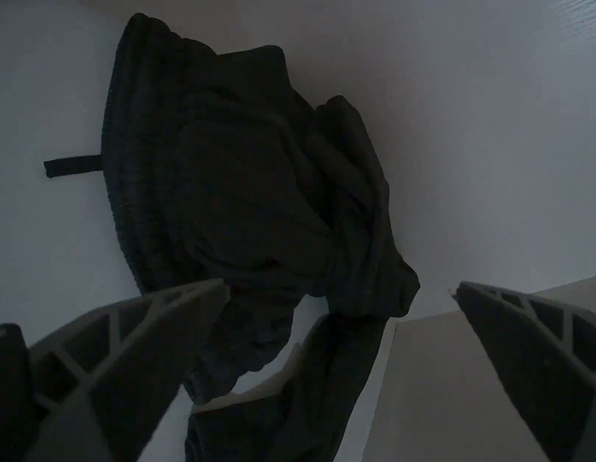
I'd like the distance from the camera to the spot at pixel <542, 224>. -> Approximately 37.1 cm.
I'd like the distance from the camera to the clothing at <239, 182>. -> Approximately 22.6 cm.
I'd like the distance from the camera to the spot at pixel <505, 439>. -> Approximately 28.6 cm.
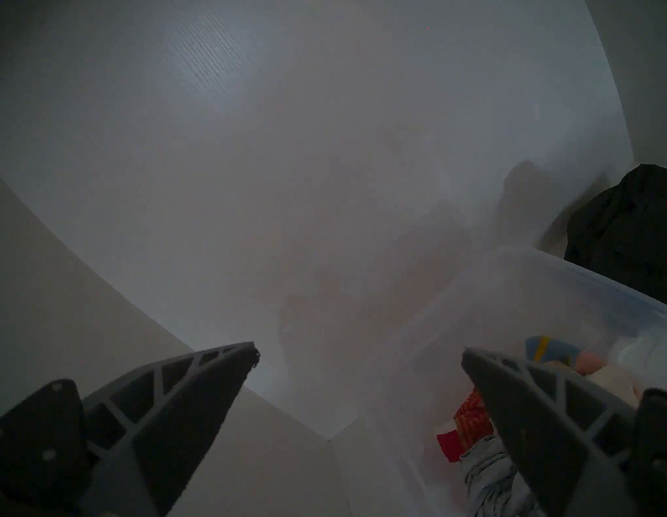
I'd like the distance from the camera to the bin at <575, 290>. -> Approximately 52.5 cm.
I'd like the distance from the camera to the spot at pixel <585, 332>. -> Approximately 46.2 cm.
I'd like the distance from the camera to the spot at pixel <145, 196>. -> Approximately 41.6 cm.
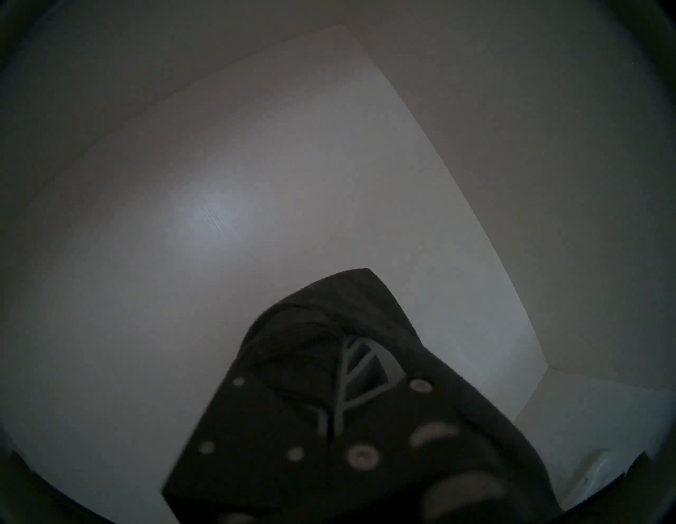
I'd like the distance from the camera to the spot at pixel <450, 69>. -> Approximately 35.3 cm.
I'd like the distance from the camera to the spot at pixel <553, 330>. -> Approximately 51.0 cm.
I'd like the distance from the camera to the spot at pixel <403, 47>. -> Approximately 38.0 cm.
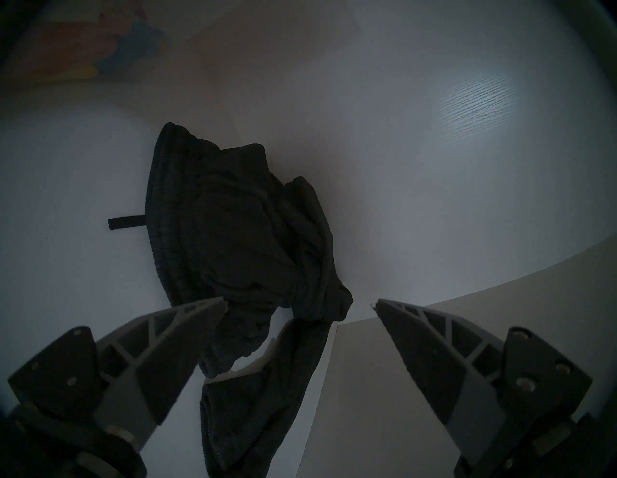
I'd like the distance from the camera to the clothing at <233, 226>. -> Approximately 22.1 cm.
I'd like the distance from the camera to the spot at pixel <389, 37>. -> Approximately 30.1 cm.
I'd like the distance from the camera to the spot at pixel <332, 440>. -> Approximately 27.9 cm.
